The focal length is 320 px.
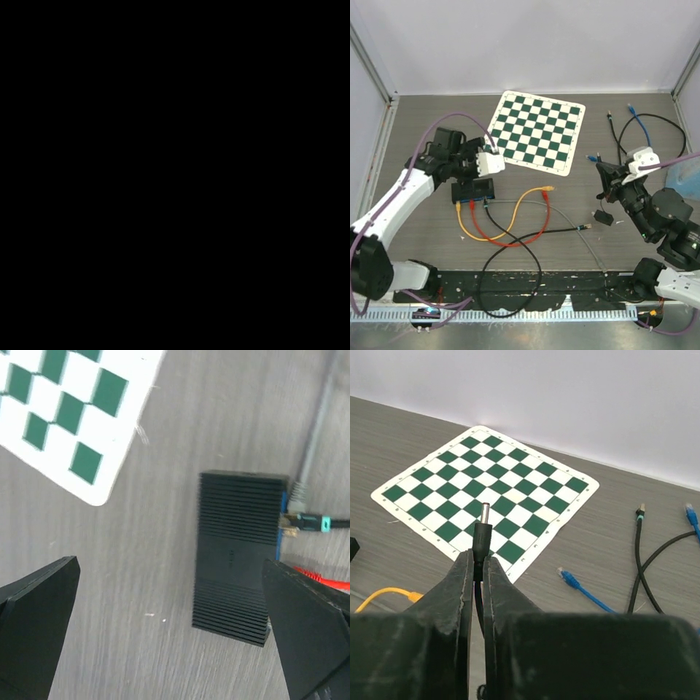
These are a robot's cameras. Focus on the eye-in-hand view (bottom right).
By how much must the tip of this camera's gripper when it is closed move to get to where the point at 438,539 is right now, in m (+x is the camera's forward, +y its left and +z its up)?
(0.389, 0.129, -0.009)

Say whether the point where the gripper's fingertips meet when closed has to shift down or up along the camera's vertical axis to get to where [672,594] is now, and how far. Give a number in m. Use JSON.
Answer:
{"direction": "down", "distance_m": 0.091}

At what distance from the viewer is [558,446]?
734 mm

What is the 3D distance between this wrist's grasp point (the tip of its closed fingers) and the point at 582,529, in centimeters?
45.7

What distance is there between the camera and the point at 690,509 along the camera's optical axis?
2.037 feet

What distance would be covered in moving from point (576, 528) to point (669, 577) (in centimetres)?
16.7

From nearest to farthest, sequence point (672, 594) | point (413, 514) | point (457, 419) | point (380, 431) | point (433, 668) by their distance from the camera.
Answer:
point (433, 668) → point (672, 594) → point (413, 514) → point (380, 431) → point (457, 419)

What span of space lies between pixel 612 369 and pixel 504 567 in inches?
16.11

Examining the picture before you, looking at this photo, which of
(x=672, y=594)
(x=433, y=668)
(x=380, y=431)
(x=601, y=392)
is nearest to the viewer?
(x=433, y=668)

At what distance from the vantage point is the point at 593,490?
65.5cm

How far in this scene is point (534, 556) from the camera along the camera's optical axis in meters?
0.536

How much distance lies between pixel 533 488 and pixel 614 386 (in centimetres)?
24.2

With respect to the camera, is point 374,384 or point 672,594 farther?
point 374,384

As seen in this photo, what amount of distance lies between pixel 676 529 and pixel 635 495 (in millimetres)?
100

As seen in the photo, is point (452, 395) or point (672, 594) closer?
point (672, 594)

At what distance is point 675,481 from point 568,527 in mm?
281

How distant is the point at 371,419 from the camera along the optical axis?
752mm

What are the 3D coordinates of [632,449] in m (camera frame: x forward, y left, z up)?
(0.695, -0.223, 0.159)

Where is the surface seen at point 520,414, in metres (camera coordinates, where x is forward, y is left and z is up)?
(0.717, 0.013, 0.249)

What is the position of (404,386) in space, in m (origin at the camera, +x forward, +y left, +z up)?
(0.759, 0.301, 0.348)

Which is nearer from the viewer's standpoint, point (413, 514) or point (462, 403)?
point (413, 514)

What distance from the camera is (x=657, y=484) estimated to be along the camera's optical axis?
2.256 feet

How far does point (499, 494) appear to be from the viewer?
62.0cm

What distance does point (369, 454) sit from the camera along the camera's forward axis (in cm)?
66.5

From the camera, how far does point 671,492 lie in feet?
2.219

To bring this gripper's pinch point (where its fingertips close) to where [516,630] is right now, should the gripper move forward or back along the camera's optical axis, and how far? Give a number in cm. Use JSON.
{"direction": "back", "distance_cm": 11.2}

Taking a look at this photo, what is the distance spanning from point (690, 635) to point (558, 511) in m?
0.576
